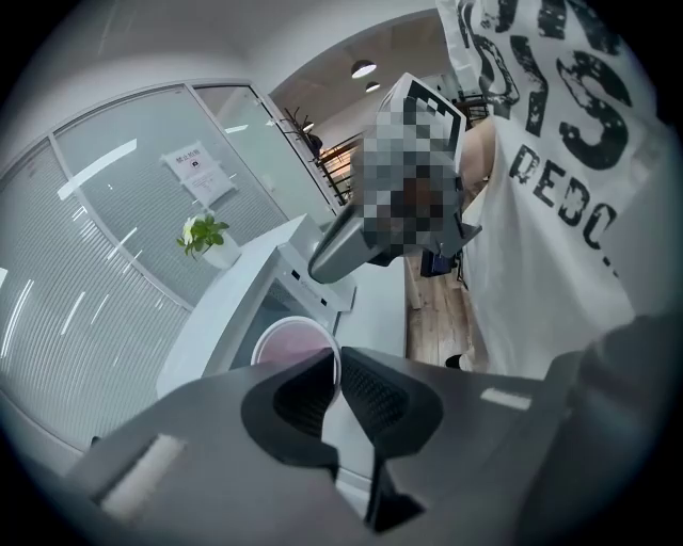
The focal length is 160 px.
In this picture, how far from the camera is pixel (228, 325)? Tell me briefly.
Depth: 18.2 cm.
Please tell me the depth of pixel (379, 332) as seen from the camera. Tell me briefly.
Somewhere near 34.1 cm.
Please tell me the depth of pixel (255, 274) as seen from the camera. Tell me briefly.
23.3 cm, roughly.
If I'm looking through this camera, how far away is pixel (292, 247)? Answer in a sentence.
It's about 26.8 cm away.
Is pixel (381, 197) further back in the scene than pixel (443, 376)? Answer yes or no.
Yes.
What's the camera depth reading for pixel (301, 306)? Answer in a sentence.
Pixel (301, 306) sits about 34.0 cm away.
What is the true 3D distance from pixel (255, 274) to pixel (228, 325)? Answer in a sentence.
The distance is about 8.6 cm.
